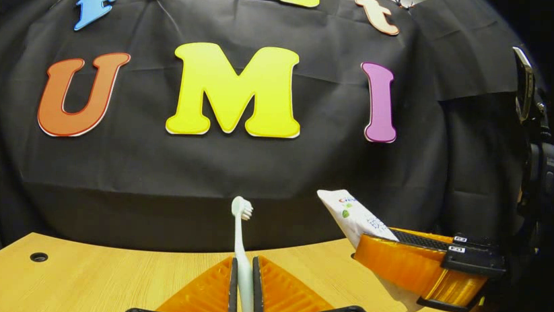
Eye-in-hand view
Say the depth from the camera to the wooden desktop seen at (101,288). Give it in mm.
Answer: I'd say 201 mm.
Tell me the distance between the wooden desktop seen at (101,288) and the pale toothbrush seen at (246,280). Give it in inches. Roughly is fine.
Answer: It's about 13 in.
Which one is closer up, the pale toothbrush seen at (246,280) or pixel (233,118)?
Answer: Going with the pale toothbrush seen at (246,280).
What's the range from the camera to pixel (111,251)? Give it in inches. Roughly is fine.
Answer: Approximately 13 in.
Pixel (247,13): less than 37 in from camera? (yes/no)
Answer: Yes
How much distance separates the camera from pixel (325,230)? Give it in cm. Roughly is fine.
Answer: Estimated at 57 cm.
